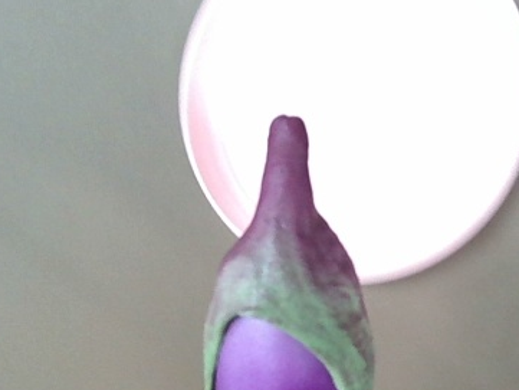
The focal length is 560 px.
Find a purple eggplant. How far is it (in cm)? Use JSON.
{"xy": [289, 347], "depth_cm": 10.5}
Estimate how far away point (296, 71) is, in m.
0.326
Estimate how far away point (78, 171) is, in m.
0.390
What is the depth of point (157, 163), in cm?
37.1
